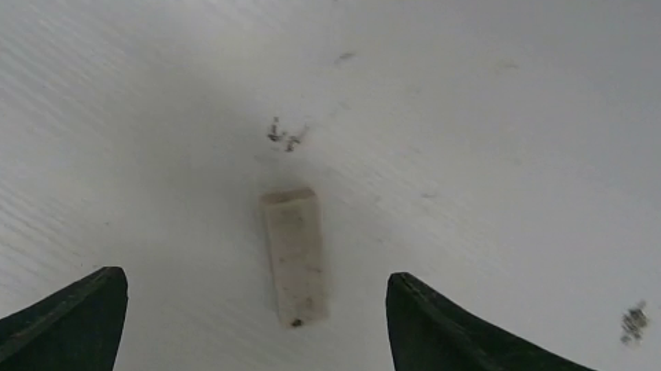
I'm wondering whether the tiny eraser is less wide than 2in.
yes
